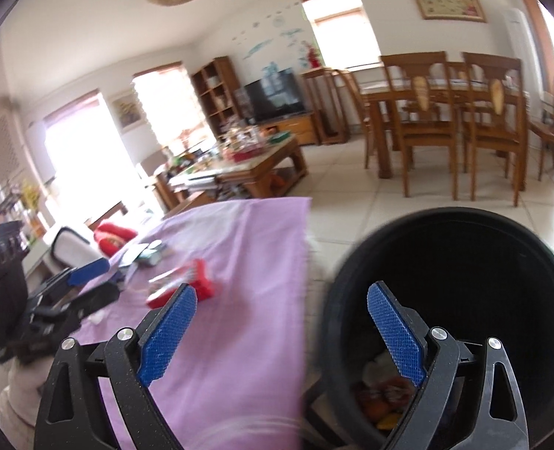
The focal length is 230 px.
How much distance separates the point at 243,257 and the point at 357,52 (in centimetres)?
364.3

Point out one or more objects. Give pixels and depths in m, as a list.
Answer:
- red box (203,282): 0.264 m
- black trash bin (464,275): 0.218 m
- TV (274,94): 3.324 m

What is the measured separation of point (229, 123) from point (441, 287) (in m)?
4.480

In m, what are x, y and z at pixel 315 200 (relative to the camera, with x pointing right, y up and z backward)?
(0.330, 0.212, -1.957)

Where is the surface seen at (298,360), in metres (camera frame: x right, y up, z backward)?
(0.016, -0.105, -0.156)

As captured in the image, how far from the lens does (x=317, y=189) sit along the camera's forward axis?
2.104m

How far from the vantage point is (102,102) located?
8.331 feet

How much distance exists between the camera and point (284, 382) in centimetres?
14.4

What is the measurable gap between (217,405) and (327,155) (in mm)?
2912

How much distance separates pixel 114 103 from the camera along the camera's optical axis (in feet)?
8.949

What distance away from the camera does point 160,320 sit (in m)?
0.076

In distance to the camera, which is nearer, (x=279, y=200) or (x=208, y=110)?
(x=279, y=200)

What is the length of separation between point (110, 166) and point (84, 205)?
2.463ft

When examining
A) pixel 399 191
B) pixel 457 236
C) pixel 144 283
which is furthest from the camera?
pixel 399 191

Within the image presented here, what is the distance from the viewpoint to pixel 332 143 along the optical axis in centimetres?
314.3

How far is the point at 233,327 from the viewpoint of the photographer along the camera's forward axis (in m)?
0.215

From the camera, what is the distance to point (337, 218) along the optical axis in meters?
1.639

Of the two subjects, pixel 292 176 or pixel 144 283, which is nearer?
pixel 144 283
